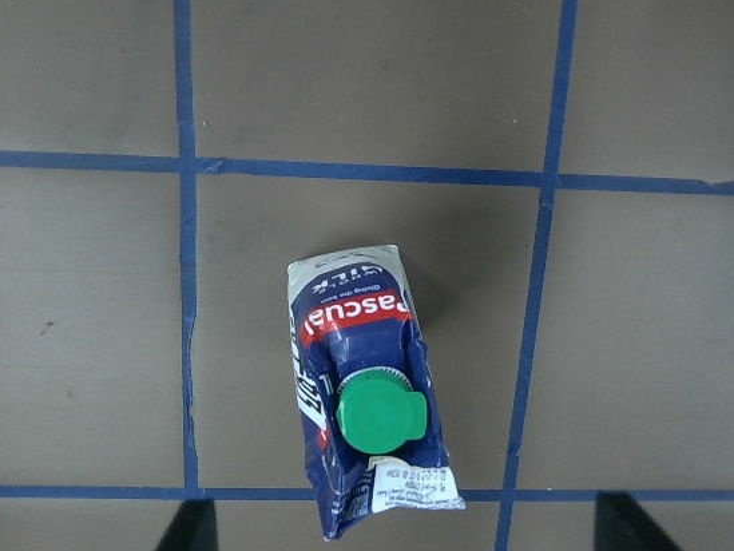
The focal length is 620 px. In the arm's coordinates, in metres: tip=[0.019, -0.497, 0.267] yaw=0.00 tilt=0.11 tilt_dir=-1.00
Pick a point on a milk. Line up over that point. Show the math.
Milk: pixel (360, 393)
Going straight down, the gripper lands at: (374, 393)
Gap right in the picture ≈ -0.005 m
Gap up in the picture ≈ 0.000 m
Picture right, in the arm's axes = (cos(yaw), sin(yaw)) = (cos(0.00), sin(0.00)) = (1.000, 0.000)
Picture up, in the arm's axes = (-sin(yaw), cos(yaw)) = (0.000, 1.000)
Move = gap right × picture right + gap up × picture up = -0.005 × (1.000, 0.000) + 0.000 × (0.000, 1.000) = (-0.005, 0.000) m
New position = tip + move = (0.019, -0.497) + (-0.005, 0.000) = (0.014, -0.497) m
Length of the move = √((-0.005)² + 0.000²) = 0.005 m
Lined up already (within 0.02 m)? 0.005 < 0.02, so yes
